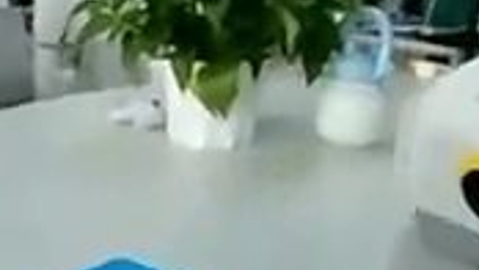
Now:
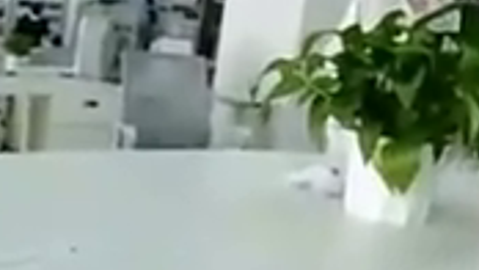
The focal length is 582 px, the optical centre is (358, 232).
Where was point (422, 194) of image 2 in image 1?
[245, 112]
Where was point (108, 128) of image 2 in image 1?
out of view
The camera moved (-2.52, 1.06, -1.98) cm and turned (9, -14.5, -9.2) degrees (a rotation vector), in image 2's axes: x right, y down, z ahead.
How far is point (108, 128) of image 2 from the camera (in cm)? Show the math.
Match in image 1: out of view, so can't triangulate
Estimated depth ≈ 250.5 cm
